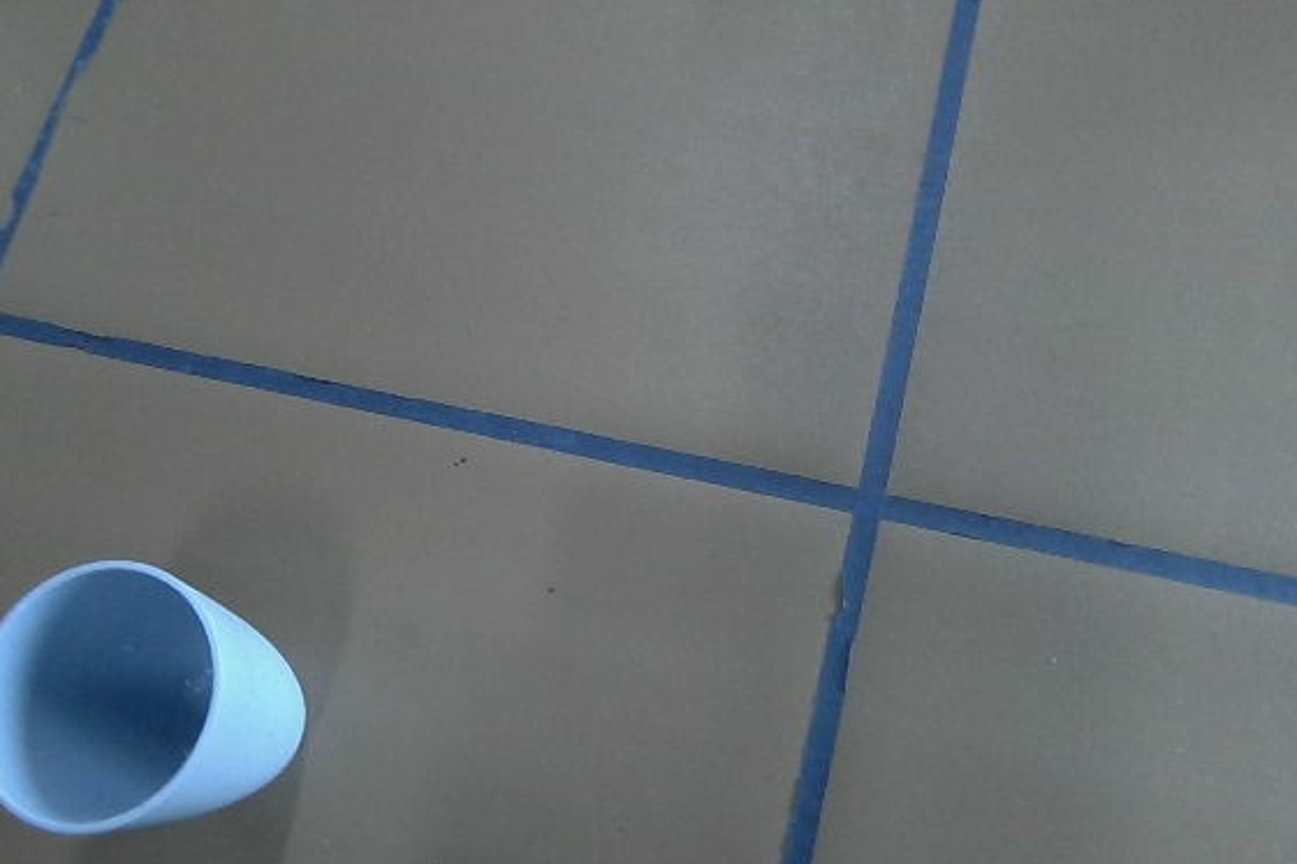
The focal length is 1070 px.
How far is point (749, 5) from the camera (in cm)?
47.4
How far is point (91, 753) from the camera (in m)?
0.368
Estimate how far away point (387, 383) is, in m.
0.444
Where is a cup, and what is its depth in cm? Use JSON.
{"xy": [130, 705], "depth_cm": 39.8}
